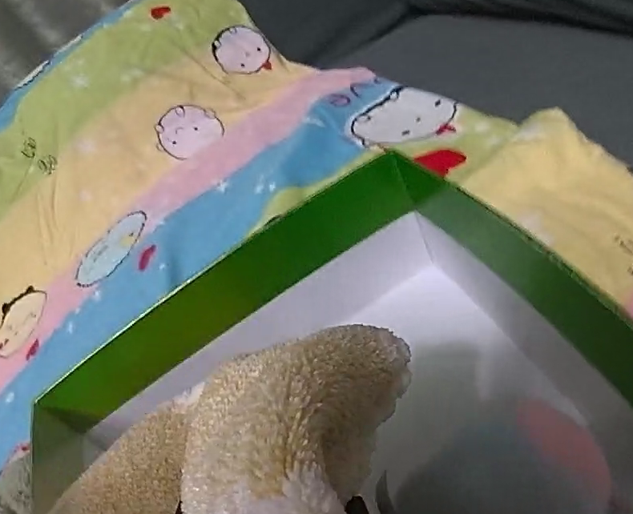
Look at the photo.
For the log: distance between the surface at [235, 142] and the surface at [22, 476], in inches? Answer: 15.7
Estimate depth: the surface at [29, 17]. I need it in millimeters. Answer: 815
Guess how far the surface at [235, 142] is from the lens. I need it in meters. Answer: 0.517
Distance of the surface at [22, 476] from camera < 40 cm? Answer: yes
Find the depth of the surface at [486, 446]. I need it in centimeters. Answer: 17.3
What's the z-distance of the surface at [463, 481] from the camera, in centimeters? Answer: 16.7
